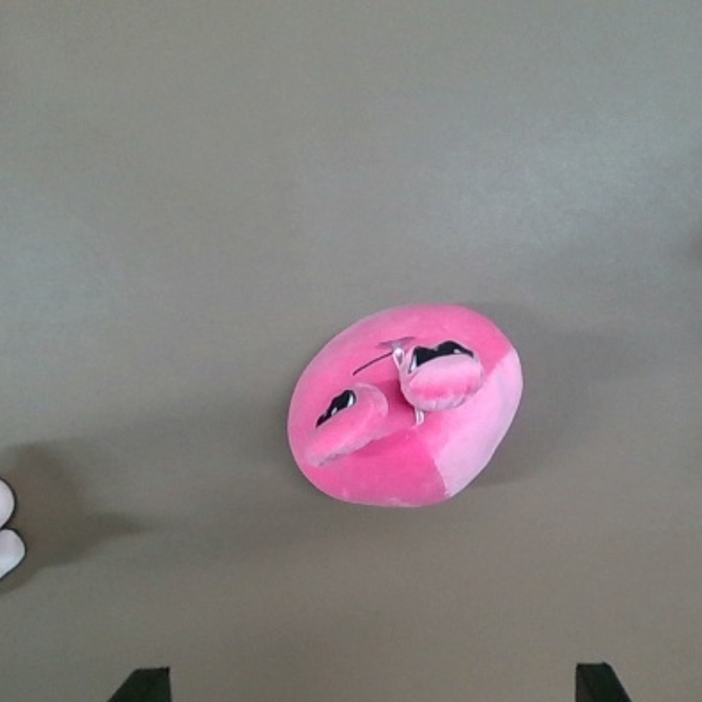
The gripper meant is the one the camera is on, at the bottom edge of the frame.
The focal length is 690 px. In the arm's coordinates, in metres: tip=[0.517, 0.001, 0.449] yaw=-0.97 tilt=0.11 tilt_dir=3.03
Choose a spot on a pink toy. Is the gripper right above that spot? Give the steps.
Pink toy: pixel (403, 406)
Spot straight below the gripper: (432, 427)
Offset right in the image ≈ -0.019 m
Offset up in the image ≈ 0.016 m
Image right, in the arm's axes = (cos(yaw), sin(yaw)) = (cos(-0.97), sin(-0.97)) = (0.565, -0.825)
Image up, in the arm's axes = (-sin(yaw), cos(yaw)) = (0.825, 0.565)
Move = offset right · image right + offset up · image up = -0.019 · (0.565, -0.825) + 0.016 · (0.825, 0.565) = (0.002, 0.025) m
New position = tip + move = (0.517, 0.001) + (0.002, 0.025) = (0.519, 0.026) m
Distance to move = √(0.002² + 0.025²) = 0.025 m
Lined up (within 0.02 m)? 0.025 ≥ 0.02, so no
